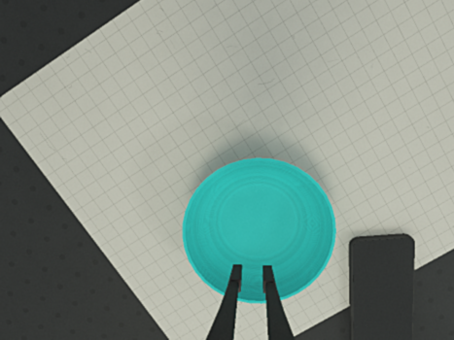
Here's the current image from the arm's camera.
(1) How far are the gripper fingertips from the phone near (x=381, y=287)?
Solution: Straight-line range from the fingertips to the phone near (x=381, y=287): 195mm.
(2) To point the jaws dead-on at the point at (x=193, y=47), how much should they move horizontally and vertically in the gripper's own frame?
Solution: In the wrist camera view, aligning the jaws with the point at (x=193, y=47) takes a move of 60mm to the left and 171mm up.
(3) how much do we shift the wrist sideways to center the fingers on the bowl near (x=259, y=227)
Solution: The TCP must translate sideways to align with the bowl near (x=259, y=227), by 6mm to the right.
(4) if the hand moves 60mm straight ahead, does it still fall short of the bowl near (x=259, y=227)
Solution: Yes
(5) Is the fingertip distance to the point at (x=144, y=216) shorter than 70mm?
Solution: No
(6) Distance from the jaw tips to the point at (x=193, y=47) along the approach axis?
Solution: Counting only the direction the gripper points, the point at (x=193, y=47) is ahead of the jaw tips by 105mm.
